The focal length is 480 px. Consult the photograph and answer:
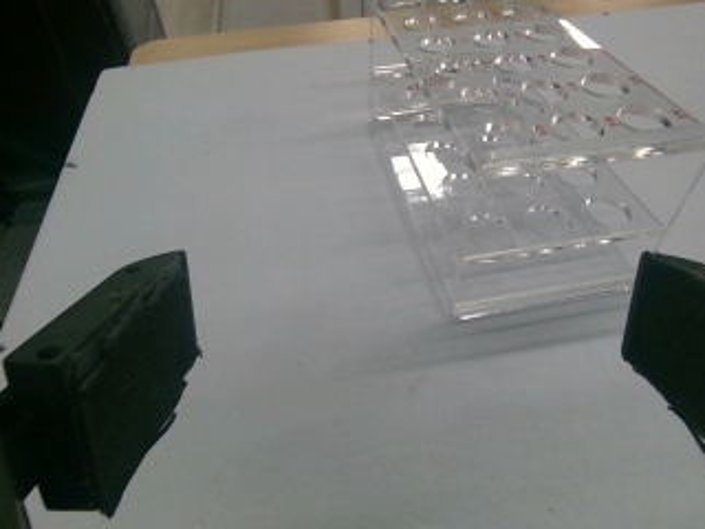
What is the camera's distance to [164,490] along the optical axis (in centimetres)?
14.7

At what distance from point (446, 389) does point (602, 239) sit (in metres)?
0.080

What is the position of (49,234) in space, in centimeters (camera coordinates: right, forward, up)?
(-14.7, 23.2, 1.4)

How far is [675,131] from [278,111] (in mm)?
222

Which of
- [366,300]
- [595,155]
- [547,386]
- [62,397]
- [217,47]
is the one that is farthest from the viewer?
[217,47]

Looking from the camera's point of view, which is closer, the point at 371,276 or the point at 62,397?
the point at 62,397

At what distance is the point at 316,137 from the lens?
281mm

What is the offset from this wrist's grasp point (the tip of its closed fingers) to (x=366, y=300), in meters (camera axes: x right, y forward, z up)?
(-0.005, 0.083, -0.007)

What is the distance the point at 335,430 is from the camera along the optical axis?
0.158 m

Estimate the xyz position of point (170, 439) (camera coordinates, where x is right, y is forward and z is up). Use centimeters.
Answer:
(-6.0, 15.8, -5.8)

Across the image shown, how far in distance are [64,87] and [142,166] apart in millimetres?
1191

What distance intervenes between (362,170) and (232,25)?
89.58 inches

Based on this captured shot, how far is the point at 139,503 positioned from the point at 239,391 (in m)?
0.044

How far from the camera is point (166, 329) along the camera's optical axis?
81 mm

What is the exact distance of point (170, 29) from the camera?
218.7 centimetres

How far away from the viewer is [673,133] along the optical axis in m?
0.147

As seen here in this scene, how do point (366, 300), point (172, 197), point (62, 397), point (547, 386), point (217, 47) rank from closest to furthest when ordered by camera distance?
1. point (62, 397)
2. point (547, 386)
3. point (366, 300)
4. point (172, 197)
5. point (217, 47)

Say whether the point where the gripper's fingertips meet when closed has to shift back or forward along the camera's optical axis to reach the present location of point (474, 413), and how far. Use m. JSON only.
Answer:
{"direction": "forward", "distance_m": 0.048}

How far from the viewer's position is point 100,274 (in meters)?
0.213

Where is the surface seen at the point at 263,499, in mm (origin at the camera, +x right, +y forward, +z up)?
(-27, 144, -71)

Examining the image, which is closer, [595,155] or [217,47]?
[595,155]

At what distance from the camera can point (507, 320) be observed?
0.612 feet

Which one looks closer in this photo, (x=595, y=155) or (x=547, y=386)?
(x=595, y=155)

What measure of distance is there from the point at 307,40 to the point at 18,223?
1.391 m

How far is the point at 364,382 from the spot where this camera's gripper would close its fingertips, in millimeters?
67

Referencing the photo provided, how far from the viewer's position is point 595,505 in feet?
0.459

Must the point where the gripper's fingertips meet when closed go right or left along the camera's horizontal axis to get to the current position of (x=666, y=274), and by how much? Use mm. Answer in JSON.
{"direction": "right", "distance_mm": 46}
